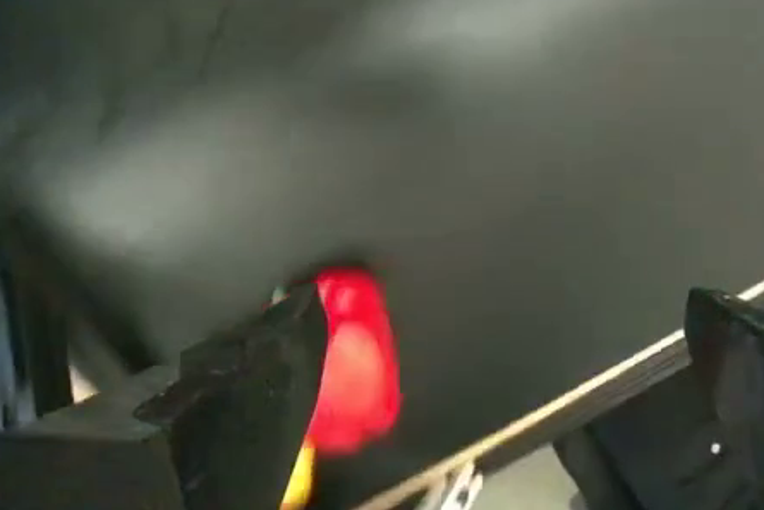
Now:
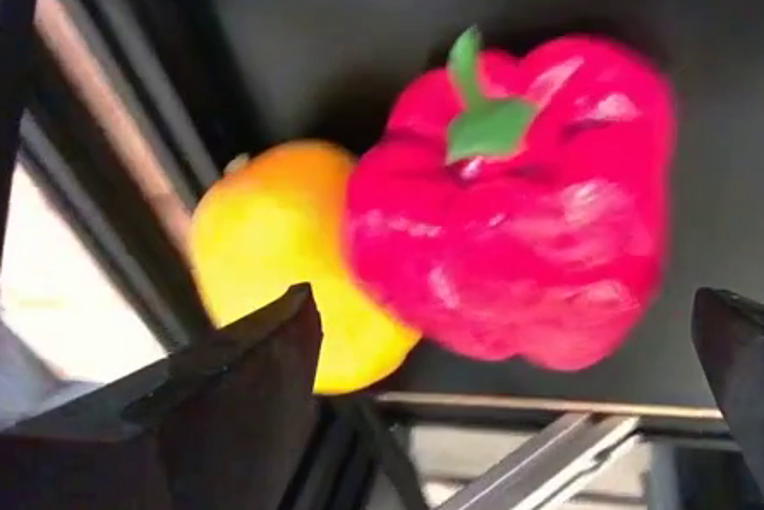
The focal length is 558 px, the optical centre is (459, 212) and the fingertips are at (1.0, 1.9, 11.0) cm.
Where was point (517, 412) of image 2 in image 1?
[400, 504]
